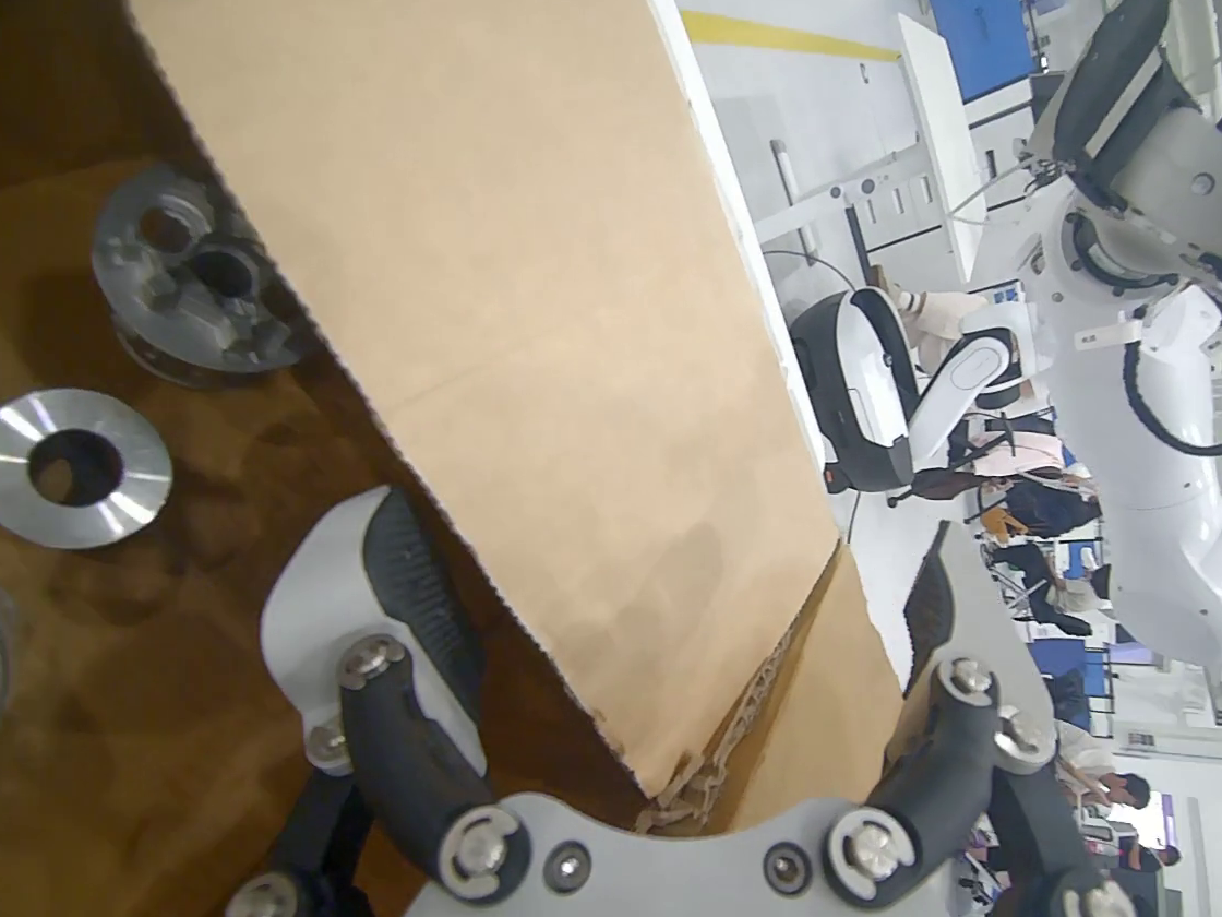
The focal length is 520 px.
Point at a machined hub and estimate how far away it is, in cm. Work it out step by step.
Location: (189, 289)
Edge pixels: (141, 172), (229, 377)
Size in pixels = √((229 - 141)² + (377 - 172)²) = 223 px
Physical size ≈ 5.7 cm
Depth = focal length × physical size / size in pixels = 520 × 5.7 / 223 = 13.3 cm
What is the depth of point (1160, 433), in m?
0.296
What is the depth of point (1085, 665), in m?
4.439
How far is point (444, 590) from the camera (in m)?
0.108
